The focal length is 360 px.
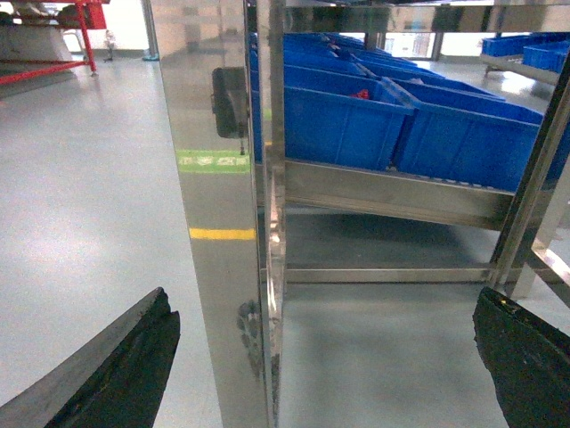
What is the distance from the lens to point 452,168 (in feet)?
2.89

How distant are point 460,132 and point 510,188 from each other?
22.1cm

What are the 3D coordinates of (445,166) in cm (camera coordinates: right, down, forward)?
(37.8, -13.6, 87.5)

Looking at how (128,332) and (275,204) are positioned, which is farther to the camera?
(275,204)

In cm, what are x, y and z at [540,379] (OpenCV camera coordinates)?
(5.4, 3.4, 7.7)

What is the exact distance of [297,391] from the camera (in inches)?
26.91

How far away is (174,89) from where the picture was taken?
0.15 metres

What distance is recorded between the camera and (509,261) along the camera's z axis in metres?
0.85

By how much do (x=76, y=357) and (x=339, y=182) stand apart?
0.79 metres

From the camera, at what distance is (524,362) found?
8.2 cm

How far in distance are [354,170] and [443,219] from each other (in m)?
0.27

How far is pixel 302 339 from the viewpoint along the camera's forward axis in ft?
2.60

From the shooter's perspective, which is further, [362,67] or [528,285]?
[362,67]

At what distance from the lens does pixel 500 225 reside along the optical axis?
0.90m

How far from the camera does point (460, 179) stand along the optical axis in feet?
2.94

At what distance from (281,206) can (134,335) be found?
673 mm

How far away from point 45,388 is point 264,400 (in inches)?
8.67

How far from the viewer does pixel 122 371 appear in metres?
0.07

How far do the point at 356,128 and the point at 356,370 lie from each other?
0.52 m

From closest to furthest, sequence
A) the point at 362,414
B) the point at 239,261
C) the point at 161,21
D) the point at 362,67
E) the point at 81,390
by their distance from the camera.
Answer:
the point at 81,390 < the point at 161,21 < the point at 239,261 < the point at 362,414 < the point at 362,67

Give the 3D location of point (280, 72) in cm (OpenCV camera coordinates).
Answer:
(-1.9, -27.1, 65.1)

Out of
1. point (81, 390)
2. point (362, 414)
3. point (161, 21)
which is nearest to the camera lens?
point (81, 390)
